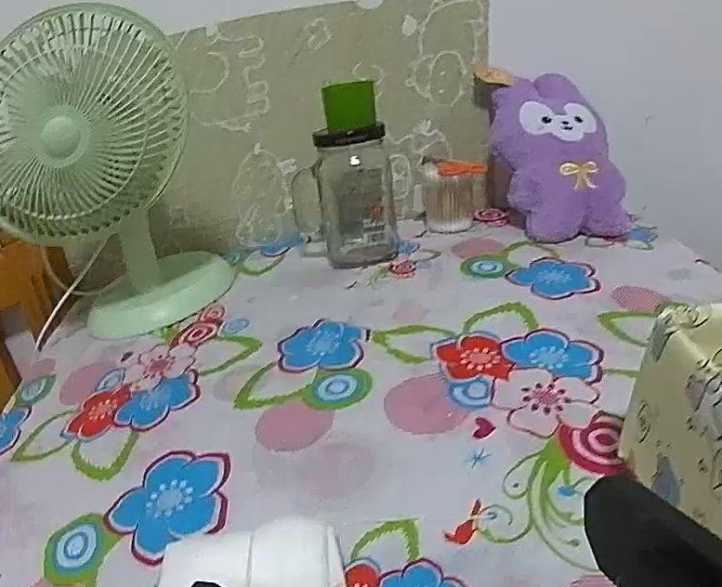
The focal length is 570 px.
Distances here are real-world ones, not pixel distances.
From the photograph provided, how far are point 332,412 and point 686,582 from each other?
1.042ft

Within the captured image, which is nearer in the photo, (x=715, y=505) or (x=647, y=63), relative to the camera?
(x=715, y=505)

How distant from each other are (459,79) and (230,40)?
276 mm

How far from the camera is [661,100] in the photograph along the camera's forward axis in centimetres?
68.6

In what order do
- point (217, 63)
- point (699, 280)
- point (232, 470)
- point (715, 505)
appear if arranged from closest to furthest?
point (715, 505) → point (232, 470) → point (699, 280) → point (217, 63)

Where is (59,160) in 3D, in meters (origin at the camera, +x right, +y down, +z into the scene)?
(-0.252, -0.123, 0.424)

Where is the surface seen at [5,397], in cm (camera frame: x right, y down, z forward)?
(-52.5, 11.4, 70.9)

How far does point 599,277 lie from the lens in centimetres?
49.7

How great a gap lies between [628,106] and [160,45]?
579 millimetres

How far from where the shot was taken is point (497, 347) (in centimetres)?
40.9

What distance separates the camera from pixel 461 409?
1.145ft

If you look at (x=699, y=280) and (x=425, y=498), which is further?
(x=699, y=280)

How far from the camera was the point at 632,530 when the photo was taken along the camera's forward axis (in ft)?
0.240

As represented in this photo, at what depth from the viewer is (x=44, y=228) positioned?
462 mm

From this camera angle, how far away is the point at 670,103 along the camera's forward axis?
0.688 meters

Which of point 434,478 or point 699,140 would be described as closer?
point 434,478

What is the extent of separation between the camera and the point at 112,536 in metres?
0.293

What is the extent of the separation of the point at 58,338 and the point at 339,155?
361mm

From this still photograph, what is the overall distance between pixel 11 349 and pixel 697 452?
825 mm

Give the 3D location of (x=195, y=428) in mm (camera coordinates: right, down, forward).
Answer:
(-117, 88, 380)

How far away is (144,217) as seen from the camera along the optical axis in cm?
56.8

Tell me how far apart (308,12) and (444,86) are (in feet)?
0.618

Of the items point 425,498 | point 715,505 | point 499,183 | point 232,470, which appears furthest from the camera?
point 499,183
